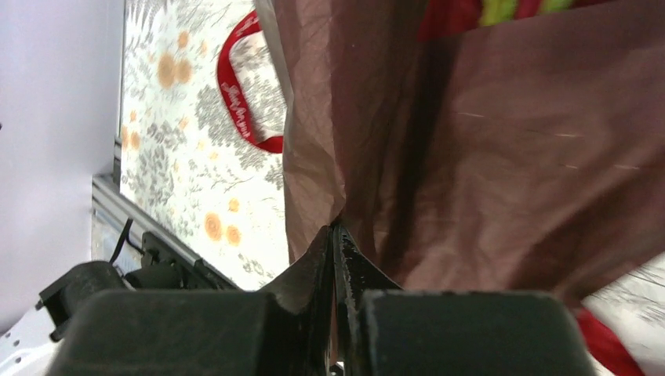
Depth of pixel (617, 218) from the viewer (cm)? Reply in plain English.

The depth is 17.7 cm.

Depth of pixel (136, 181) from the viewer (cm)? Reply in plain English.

About 54.5 cm from the camera.

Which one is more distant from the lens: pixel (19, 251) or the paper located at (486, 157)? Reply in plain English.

pixel (19, 251)

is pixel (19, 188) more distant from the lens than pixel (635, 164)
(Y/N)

Y.

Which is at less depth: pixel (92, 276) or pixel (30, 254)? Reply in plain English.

It looks like pixel (92, 276) is nearer.

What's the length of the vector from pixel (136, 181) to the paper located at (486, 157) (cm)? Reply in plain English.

Looks like 53.7 cm.

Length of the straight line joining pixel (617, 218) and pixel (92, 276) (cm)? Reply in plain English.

approx 49.3 cm

